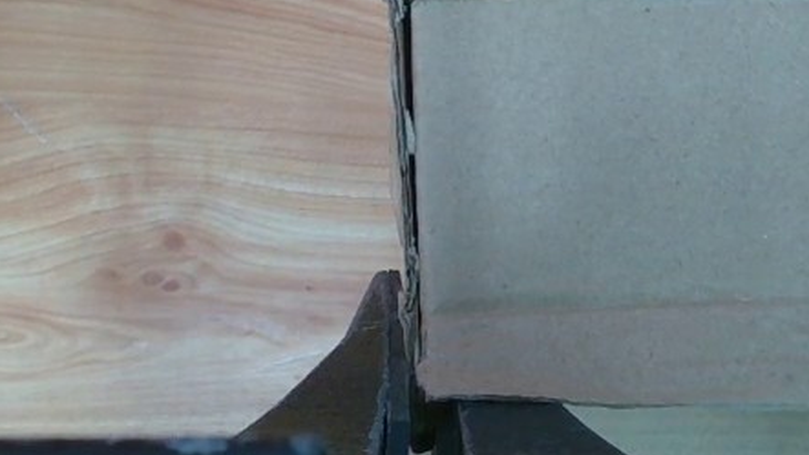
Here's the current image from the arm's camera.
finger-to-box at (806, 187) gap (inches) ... 3
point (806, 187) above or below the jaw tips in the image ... above
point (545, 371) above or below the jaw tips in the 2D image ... below
